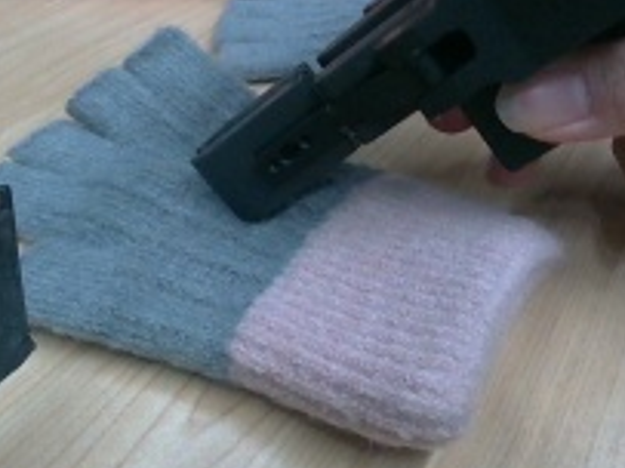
- the pink cuff at (x=401, y=318) or pixel (x=300, y=44) farther away: Pixel (x=300, y=44)
- pixel (x=537, y=355)/pixel (x=7, y=414) closer to camera: Pixel (x=7, y=414)
- nearest pick (pixel (x=16, y=10), pixel (x=4, y=152)): Pixel (x=4, y=152)
- pixel (x=72, y=180) z-depth: 19.6 centimetres
- pixel (x=546, y=226) depth value: 20.5 centimetres
- measured distance the pink cuff at (x=401, y=318) to pixel (x=537, y=355): 4.1 centimetres
